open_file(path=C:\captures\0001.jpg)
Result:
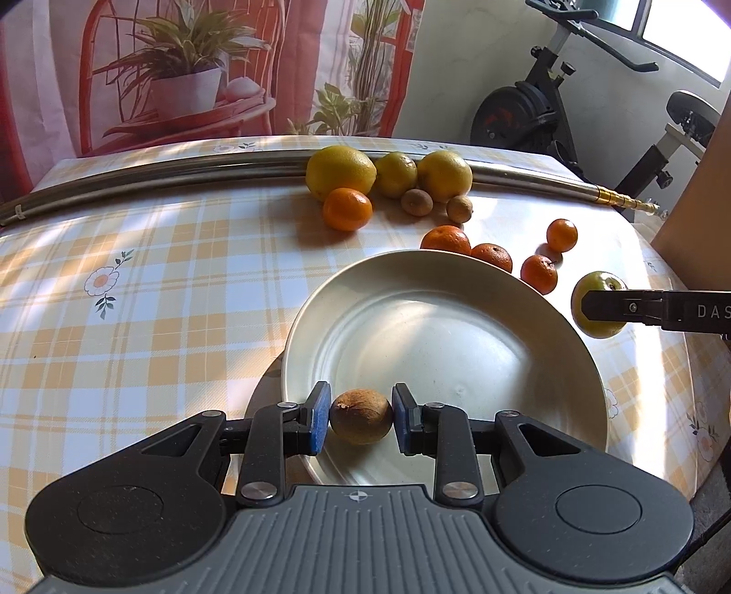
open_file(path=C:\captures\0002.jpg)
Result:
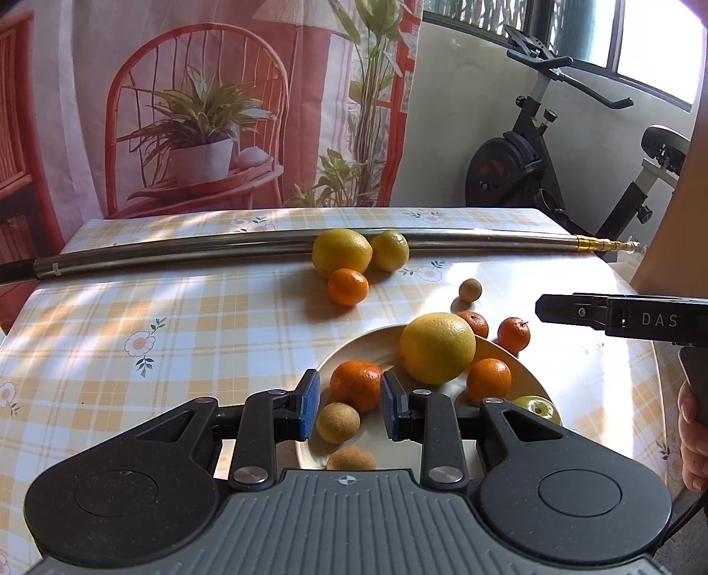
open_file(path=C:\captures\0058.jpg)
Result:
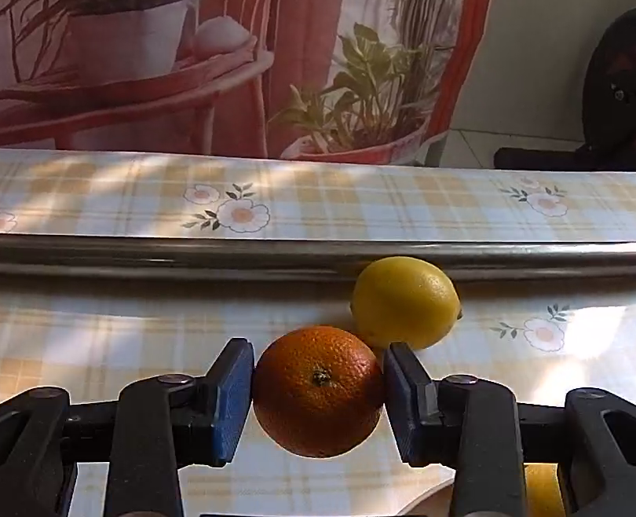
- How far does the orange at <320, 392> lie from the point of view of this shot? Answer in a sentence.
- It's about 13.3 centimetres away.
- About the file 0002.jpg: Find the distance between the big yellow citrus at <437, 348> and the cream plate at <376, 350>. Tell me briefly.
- Estimated: 5.4 centimetres.
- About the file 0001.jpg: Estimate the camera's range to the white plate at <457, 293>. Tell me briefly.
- 23.8 centimetres or so.
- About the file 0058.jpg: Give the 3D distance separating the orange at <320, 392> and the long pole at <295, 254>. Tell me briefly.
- Approximately 23.4 centimetres.
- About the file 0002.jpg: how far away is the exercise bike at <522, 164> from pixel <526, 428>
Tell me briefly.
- Roughly 130.6 centimetres.
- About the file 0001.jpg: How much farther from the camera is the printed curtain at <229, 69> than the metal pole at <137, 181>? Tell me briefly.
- Just about 22.7 centimetres.
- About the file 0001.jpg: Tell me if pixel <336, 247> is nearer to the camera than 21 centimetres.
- No.
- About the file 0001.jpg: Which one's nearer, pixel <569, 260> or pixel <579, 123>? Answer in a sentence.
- Pixel <569, 260> is nearer the lens.
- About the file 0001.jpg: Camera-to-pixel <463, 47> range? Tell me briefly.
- Depth: 109.4 centimetres.
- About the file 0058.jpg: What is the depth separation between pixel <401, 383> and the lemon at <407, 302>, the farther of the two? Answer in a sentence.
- My estimate is 19.9 centimetres.
